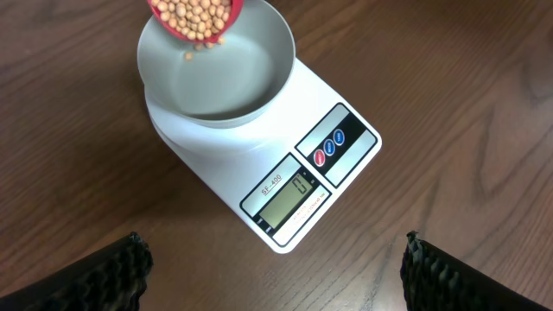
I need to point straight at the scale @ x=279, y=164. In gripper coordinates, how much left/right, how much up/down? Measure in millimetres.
Right by 1 mm, then down by 49 mm.
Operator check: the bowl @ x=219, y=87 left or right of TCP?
Left.
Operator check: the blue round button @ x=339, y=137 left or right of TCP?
Right.
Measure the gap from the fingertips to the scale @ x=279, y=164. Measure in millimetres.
Roughly 164 mm.
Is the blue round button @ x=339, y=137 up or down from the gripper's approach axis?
Down.
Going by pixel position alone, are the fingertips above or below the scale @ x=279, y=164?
Below.
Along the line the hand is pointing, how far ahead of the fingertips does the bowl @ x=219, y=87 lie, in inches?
Roughly 7.2 in.
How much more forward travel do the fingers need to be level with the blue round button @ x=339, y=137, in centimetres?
Roughly 18.2 cm.
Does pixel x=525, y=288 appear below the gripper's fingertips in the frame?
Yes.
